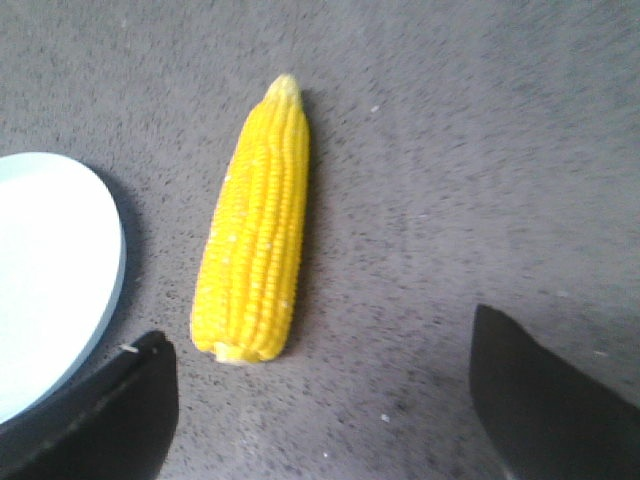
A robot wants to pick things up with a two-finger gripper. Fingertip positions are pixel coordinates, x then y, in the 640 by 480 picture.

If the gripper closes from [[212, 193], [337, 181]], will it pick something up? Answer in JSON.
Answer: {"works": true}

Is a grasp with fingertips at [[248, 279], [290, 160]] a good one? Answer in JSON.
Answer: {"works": false, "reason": "too_narrow"}

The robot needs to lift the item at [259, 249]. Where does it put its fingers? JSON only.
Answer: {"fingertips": [[219, 191], [326, 245]]}

